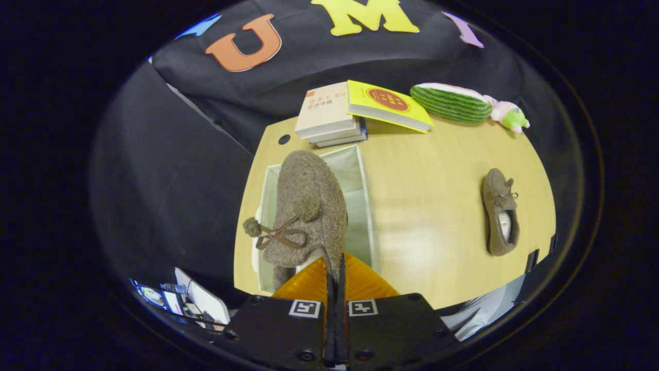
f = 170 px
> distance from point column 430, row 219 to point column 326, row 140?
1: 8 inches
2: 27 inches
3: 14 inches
3: 14 inches
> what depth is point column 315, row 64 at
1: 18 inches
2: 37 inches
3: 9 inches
1: 18 inches
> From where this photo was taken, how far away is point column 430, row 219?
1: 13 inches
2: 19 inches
1: 13 inches
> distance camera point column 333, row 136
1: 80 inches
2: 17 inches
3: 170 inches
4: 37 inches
2: 17 inches
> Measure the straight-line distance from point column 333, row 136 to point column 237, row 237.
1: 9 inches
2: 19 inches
2: 19 inches
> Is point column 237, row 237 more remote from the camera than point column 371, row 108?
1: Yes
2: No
1: Yes
